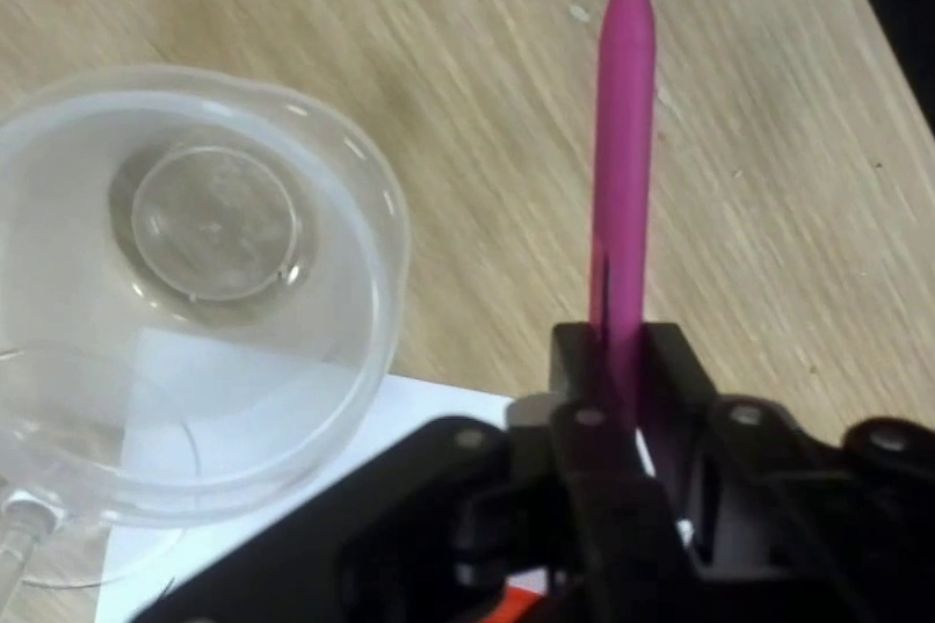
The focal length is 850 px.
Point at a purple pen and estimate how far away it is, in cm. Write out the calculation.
Position in the image: (625, 113)
Endpoints: (592, 200), (649, 202)
Size in pixels = √((649 − 592)² + (202 − 200)²) = 57 px
Actual size ≈ 1.0 cm
Distance from the camera = focal length × actual size ÷ size in pixels = 850 × 1.0 ÷ 57 = 14.9 cm
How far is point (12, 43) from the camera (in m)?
0.212
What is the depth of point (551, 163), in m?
0.240
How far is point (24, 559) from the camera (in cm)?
22.5
